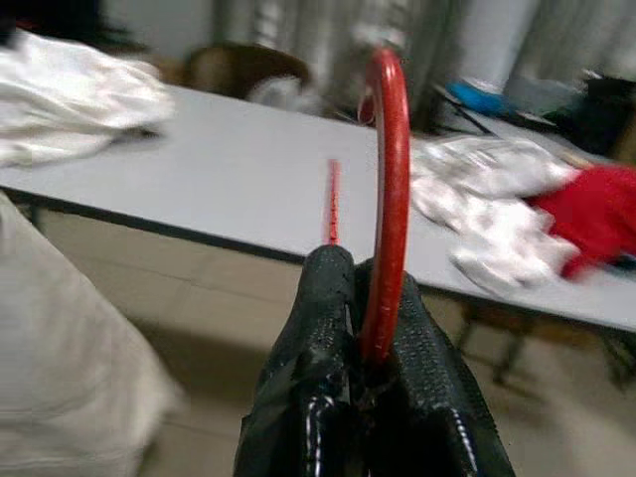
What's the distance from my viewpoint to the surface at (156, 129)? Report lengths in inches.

Estimated at 26.1 in.

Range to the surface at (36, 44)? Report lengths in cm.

About 54.1 cm from the camera.

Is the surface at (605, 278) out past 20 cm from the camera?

yes

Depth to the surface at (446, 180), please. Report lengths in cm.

Somewhere near 64.6 cm.

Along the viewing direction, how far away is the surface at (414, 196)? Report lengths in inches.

It's 23.9 in away.

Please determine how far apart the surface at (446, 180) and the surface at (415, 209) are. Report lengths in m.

0.104 m

